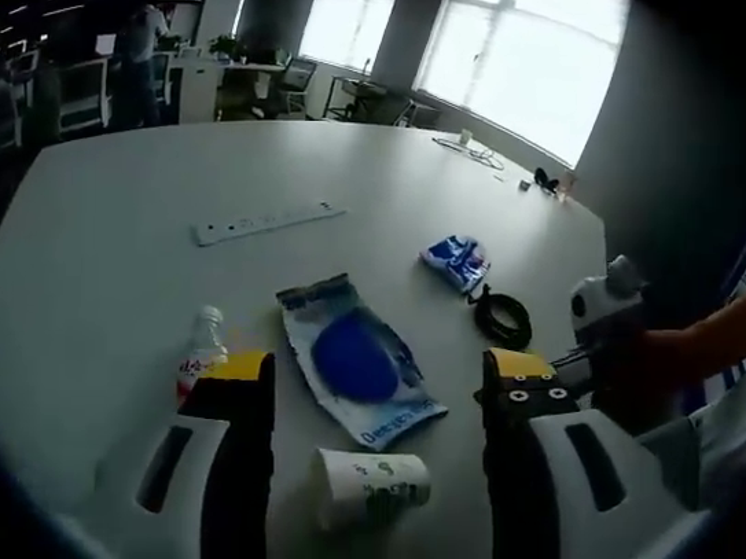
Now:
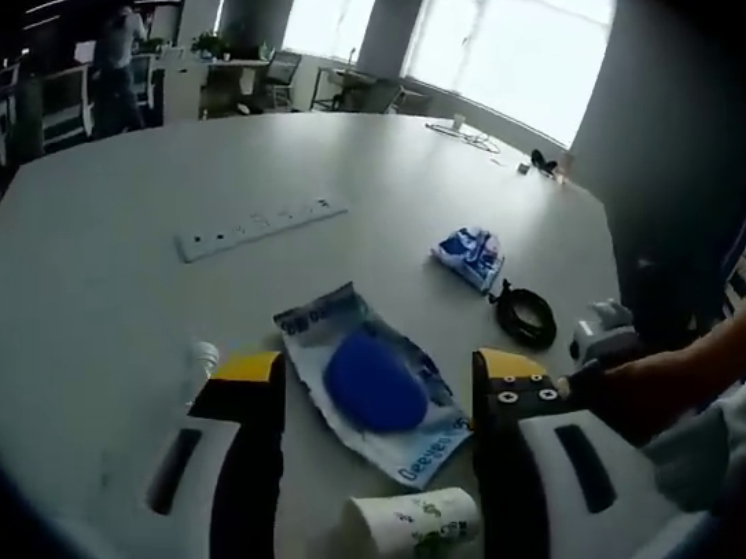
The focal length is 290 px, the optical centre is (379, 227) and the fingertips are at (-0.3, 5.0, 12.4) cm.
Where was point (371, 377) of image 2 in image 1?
[352, 353]
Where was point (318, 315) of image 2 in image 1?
[314, 297]
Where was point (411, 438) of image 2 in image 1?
[379, 410]
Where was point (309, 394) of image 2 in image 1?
[296, 358]
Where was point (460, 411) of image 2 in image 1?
[426, 394]
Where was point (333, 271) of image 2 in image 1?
[329, 263]
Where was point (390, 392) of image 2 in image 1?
[367, 369]
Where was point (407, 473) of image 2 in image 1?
[368, 436]
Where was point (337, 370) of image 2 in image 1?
[324, 344]
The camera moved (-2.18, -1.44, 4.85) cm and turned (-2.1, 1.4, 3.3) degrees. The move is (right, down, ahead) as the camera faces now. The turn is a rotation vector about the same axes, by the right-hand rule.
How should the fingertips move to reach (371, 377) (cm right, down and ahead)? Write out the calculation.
Same point in image 1: (352, 353)
Lens distortion: too large to triangulate
Depth ≈ 24.9 cm
Right of the camera ≈ -0.8 cm
Down from the camera ≈ 14.2 cm
Offset = (right, down, depth) − fingertips = (-0.8, 14.2, 24.9) − (-0.3, 5.0, 12.4) = (-0.5, 9.2, 12.5) cm
Between the fingers? no
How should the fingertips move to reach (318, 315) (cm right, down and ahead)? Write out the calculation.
Same point in image 1: (314, 297)
Lens distortion: small
With the camera's turn undone = (314, 297) rotated by (2.1, -1.4, -3.3) degrees = (311, 290)
Parallax in y = 290 − 315 = -25 px
Pixels from centre = 290 − 227 = 63 px
Depth = (focal length × move down − pixels from centre × move ahead) / parallax = (290 × (-1.44) − 63 × 4.85) / (-25) = (-417.6 − 305.55) / (-25) = -723.15 / (-25) = 28.9 cm
Right of the camera ≈ -6.4 cm
Down from the camera ≈ 9.3 cm
Offset = (right, down, depth) − fingertips = (-6.4, 9.3, 28.9) − (-0.3, 5.0, 12.4) = (-6.1, 4.3, 16.5) cm
Between the fingers? no
